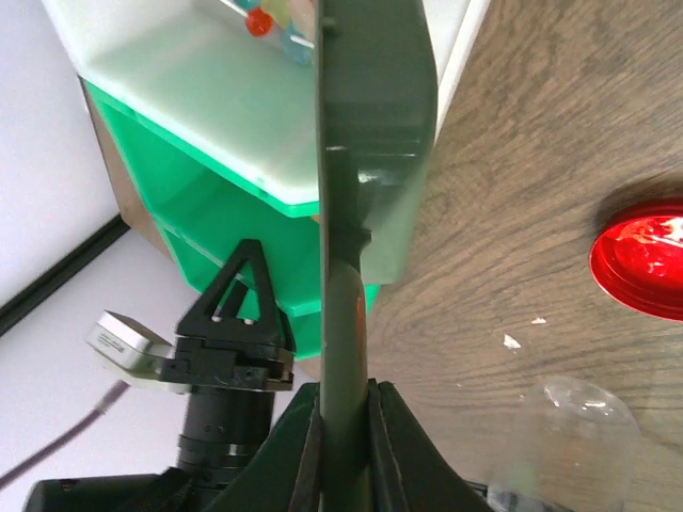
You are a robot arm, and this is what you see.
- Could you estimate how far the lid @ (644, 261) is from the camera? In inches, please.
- 7.7 inches.
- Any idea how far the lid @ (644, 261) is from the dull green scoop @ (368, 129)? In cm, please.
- 18.1 centimeters.
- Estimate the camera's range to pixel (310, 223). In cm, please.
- 32.9 centimeters.
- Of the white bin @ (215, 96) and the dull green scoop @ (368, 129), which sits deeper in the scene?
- The white bin.
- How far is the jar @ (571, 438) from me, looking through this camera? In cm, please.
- 32.3 centimeters.
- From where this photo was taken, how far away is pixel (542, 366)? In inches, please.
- 12.1 inches.
